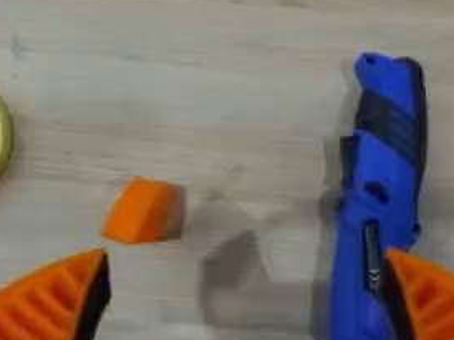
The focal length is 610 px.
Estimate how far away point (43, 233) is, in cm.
42.7
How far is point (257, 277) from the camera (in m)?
0.416
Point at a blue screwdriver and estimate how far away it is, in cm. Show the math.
Location: (383, 150)
Edge pixels: (337, 227), (418, 233)
Size in pixels = √((418 - 337)² + (233 - 227)²) = 81 px
Actual size ≈ 5.0 cm
Depth = focal length × actual size / size in pixels = 610 × 5.0 / 81 = 37.7 cm
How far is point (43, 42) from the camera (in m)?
0.428
